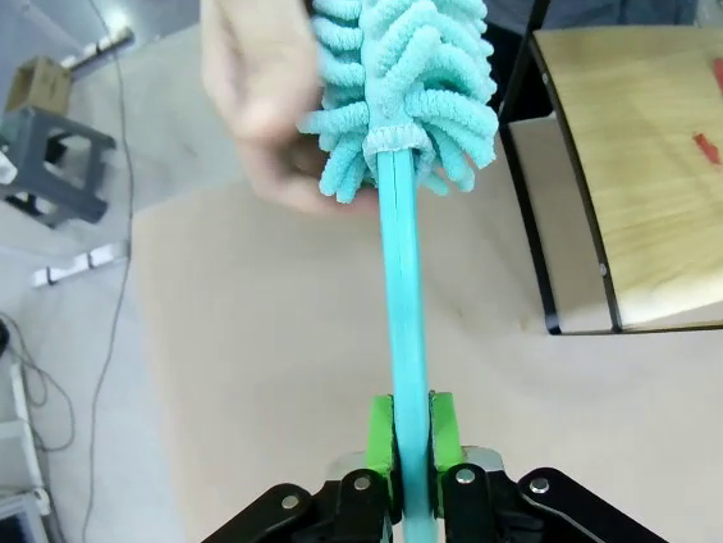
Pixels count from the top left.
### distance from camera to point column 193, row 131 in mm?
1505 mm

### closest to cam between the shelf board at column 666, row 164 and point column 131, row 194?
the shelf board at column 666, row 164

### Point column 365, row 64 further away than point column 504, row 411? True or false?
false

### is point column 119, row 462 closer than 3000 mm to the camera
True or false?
true

